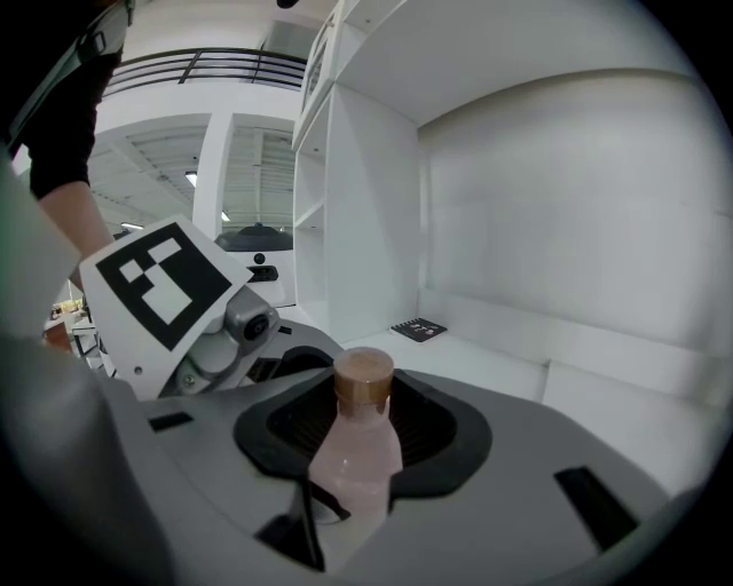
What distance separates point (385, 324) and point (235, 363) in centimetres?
30.7

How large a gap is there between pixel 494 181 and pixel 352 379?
0.408 meters

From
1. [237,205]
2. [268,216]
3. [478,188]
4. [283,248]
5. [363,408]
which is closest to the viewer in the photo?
[363,408]

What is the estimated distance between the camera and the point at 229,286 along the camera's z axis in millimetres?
93

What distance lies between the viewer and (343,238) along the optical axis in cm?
28.7

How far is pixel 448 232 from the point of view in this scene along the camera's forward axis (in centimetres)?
36.9

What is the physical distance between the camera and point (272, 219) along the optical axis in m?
4.365

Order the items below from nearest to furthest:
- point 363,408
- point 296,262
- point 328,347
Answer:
point 363,408
point 328,347
point 296,262

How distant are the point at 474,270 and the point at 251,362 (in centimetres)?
39.4

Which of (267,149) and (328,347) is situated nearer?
(328,347)

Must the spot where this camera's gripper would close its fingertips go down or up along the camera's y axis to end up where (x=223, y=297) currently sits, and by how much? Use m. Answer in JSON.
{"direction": "up", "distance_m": 0.049}

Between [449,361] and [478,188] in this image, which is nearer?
[449,361]

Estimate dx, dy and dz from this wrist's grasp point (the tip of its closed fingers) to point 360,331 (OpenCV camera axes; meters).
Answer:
(-0.005, 0.029, 0.228)

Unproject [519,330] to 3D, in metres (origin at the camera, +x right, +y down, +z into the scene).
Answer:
(0.264, 0.070, 0.238)

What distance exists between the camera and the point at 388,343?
0.314 meters

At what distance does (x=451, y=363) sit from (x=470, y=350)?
2.28 inches

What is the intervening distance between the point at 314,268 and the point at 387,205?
30.6cm

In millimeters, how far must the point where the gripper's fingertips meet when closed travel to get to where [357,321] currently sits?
222

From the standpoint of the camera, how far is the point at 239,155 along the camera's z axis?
5.834 ft

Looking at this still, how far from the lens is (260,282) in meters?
0.786

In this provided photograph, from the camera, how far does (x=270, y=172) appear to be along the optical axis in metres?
2.479

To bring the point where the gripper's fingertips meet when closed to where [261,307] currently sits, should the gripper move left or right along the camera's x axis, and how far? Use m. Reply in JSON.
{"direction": "left", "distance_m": 0.058}

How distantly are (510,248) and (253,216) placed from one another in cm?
523.7

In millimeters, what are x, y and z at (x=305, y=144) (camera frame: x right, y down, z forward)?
(-178, -423, 402)

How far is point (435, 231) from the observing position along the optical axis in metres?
0.394

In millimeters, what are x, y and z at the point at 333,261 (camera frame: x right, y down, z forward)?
(-55, -48, 286)

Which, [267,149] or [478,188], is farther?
[267,149]
